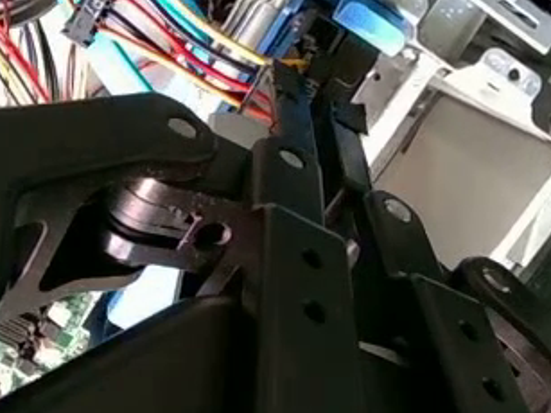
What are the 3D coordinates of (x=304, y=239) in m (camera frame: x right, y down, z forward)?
(0.004, 0.004, 0.097)

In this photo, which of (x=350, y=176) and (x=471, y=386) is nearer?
(x=471, y=386)

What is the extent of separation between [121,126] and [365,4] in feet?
0.250

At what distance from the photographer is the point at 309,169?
125mm

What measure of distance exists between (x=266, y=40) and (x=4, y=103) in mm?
181

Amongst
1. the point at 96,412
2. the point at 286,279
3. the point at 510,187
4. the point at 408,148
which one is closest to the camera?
the point at 96,412

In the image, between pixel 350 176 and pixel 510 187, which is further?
pixel 510 187

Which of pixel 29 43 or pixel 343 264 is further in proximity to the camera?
pixel 29 43

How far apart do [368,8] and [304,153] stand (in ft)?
0.155

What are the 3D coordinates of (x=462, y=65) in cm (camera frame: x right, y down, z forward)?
(4.5, -3.4, 17.1)

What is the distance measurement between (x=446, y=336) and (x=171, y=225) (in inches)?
1.74

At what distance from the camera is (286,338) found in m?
0.078

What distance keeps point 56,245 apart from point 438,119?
228 mm

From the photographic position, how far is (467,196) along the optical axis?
0.751ft

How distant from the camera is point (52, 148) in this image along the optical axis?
0.091m

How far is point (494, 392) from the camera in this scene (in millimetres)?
89

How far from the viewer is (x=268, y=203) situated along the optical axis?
0.102 meters

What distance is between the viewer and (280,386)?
0.071 meters

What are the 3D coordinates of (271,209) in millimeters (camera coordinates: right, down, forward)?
(-1, 0, 100)

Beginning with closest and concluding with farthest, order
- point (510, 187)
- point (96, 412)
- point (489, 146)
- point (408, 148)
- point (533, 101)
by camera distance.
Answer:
point (96, 412) → point (533, 101) → point (510, 187) → point (489, 146) → point (408, 148)

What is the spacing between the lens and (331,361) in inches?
3.07

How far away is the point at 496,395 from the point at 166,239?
0.053 meters

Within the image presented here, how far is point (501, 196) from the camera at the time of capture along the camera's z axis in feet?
0.651
